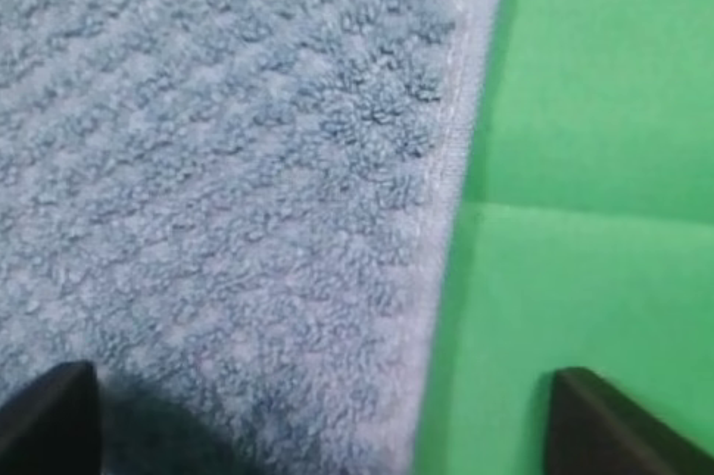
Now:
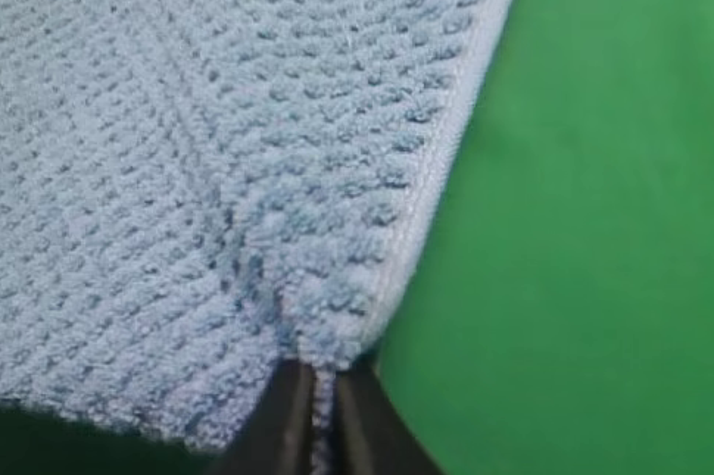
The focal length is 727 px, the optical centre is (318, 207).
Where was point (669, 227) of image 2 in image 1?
out of view
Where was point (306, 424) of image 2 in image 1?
on the gripper
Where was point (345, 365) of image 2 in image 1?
on the gripper
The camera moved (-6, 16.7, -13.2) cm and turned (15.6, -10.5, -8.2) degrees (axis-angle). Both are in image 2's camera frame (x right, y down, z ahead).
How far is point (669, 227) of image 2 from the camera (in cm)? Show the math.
Same point in image 1: out of view, so can't triangulate
Depth by eye: about 22.0 cm
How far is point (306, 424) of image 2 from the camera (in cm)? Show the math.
Same point in image 1: it moves with the camera, so can't triangulate
Depth by eye: about 9.8 cm
